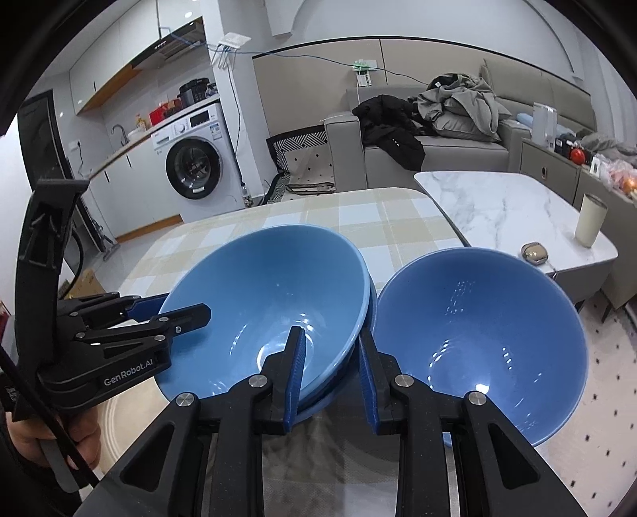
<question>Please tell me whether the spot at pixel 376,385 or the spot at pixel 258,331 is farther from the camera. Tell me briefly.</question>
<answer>The spot at pixel 258,331 is further away.</answer>
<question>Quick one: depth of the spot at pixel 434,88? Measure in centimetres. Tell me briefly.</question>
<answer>135.3 cm, roughly.</answer>
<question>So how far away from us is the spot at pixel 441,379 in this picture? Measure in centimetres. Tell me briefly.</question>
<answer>Maybe 20.0 cm.</answer>
